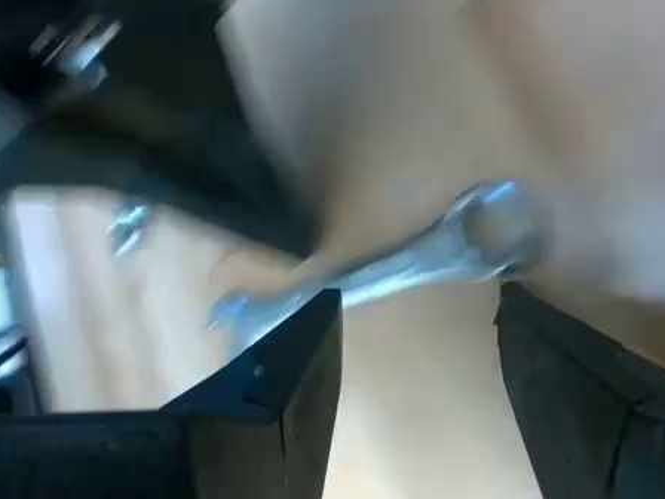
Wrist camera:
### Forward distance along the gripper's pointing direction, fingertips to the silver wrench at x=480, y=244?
The silver wrench at x=480, y=244 is 10 mm ahead.

